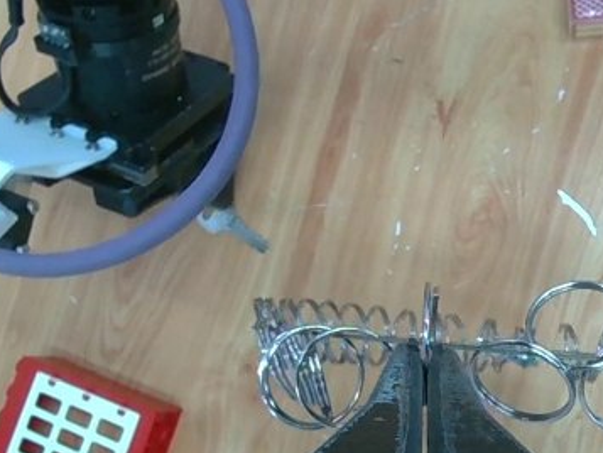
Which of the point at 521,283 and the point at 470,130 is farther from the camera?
the point at 470,130

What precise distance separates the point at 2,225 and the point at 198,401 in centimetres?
18.5

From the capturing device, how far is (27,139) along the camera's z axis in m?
0.346

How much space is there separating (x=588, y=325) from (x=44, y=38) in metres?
0.307

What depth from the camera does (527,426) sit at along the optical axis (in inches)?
15.50

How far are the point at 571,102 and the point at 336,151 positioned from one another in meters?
0.146

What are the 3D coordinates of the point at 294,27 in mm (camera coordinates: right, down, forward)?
(-2, -127, 488)

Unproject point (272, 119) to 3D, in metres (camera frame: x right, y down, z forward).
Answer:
(-0.016, -0.068, 0.481)

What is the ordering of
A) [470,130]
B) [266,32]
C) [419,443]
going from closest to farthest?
[419,443] < [470,130] < [266,32]

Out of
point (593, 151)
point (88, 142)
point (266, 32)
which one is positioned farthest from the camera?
point (266, 32)

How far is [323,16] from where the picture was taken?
0.482 meters

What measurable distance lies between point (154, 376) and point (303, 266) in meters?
0.118

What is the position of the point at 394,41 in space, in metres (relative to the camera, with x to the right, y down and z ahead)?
(0.060, -0.116, 0.463)

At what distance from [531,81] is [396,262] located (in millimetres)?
136

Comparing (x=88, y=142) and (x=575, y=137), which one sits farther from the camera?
(x=575, y=137)

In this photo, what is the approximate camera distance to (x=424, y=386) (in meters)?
0.120

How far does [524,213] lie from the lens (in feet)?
1.365

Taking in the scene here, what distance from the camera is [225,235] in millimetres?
477

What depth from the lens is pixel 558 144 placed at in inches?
16.39

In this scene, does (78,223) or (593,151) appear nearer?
(593,151)

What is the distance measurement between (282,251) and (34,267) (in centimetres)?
16.4

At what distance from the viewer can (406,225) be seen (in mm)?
439

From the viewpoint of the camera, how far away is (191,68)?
1.274ft
